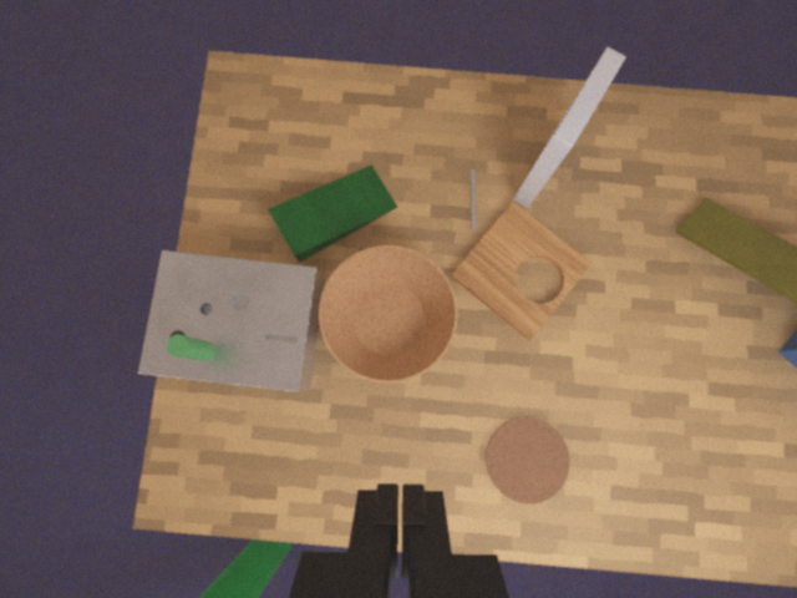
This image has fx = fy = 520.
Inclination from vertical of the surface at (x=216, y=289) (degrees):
90
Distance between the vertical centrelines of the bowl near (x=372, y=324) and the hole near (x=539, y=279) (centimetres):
16.6
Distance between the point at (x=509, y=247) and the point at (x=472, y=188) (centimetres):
7.8
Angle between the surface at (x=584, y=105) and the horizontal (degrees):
0
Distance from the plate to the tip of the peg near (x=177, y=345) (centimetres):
6.4
